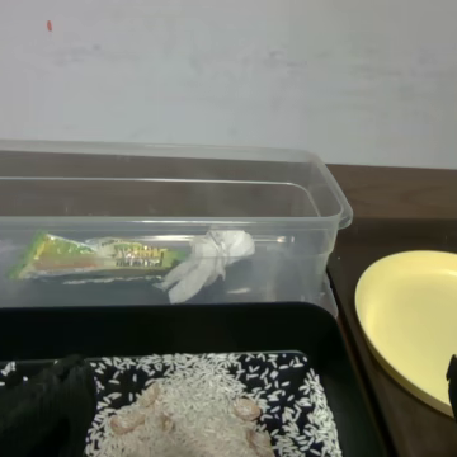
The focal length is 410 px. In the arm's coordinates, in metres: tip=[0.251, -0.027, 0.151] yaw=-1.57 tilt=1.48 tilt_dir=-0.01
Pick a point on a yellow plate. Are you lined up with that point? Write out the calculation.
Yellow plate: pixel (446, 304)
Going straight down, the gripper lands: below the picture
Gap right in the picture ≈ 0.173 m
Gap up in the picture ≈ 0.211 m
Picture right, in the arm's axes = (cos(yaw), sin(yaw)) = (cos(-1.57), sin(-1.57)) = (0.001, -1.000)
Picture up, in the arm's axes = (-sin(yaw), cos(yaw)) = (1.000, 0.001)
Move = gap right · picture right + gap up · picture up = 0.173 · (0.001, -1.000) + 0.211 · (1.000, 0.001) = (0.211, -0.173) m
Target = tip + move = (0.251, -0.027) + (0.211, -0.173) = (0.462, -0.200) m
Distance to move = √(0.211² + (-0.173)²) = 0.273 m
Lined up (within 0.02 m)? 0.273 ≥ 0.02, so no
